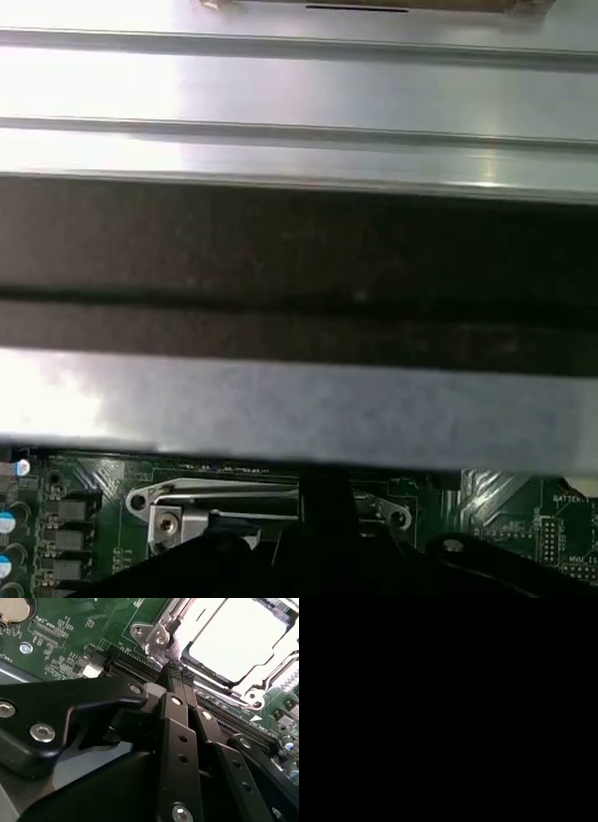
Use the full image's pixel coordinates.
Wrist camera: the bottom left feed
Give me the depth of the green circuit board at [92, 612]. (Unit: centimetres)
Approximately 15.2 cm

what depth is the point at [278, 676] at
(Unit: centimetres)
Approximately 16.6 cm

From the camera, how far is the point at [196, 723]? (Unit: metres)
Approximately 0.117 m

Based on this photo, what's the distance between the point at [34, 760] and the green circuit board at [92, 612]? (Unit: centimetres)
Approximately 10.8 cm

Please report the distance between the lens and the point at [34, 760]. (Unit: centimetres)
Approximately 6.8 cm

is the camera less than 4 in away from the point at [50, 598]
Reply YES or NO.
NO

